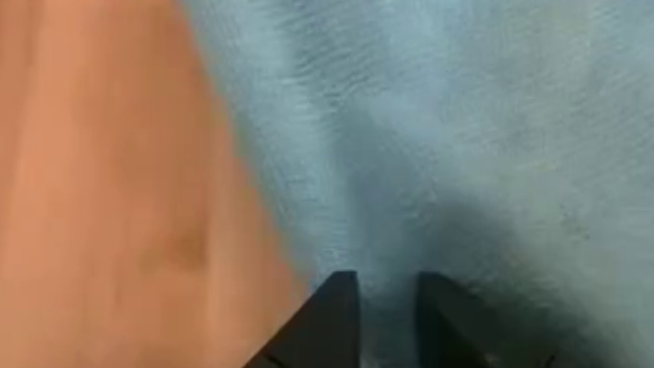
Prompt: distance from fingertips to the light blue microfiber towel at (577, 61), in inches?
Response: 2.3

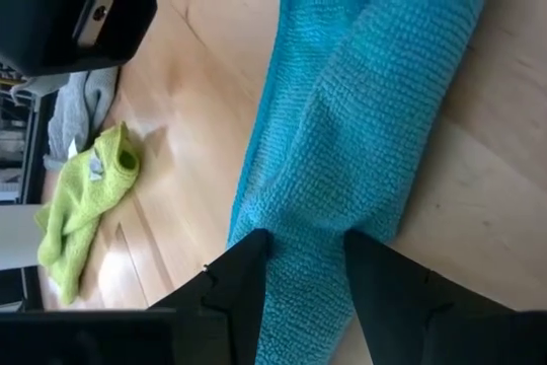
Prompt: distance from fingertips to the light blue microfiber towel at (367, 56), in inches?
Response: 2.4

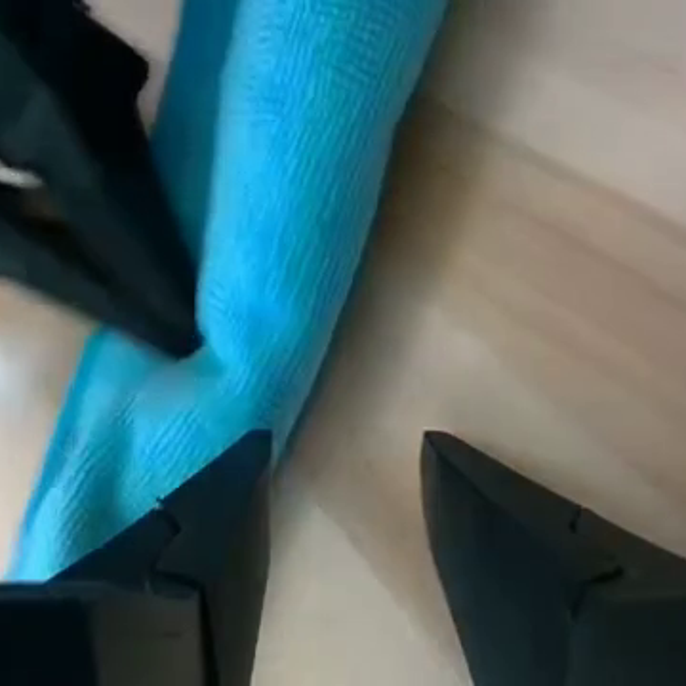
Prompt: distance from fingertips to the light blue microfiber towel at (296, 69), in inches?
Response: 2.6

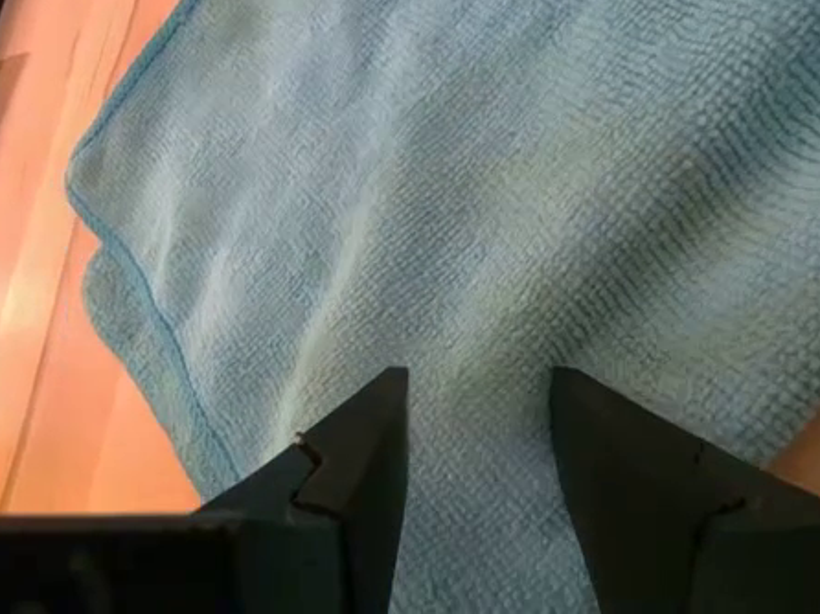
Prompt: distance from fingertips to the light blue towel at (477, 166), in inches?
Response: 1.9

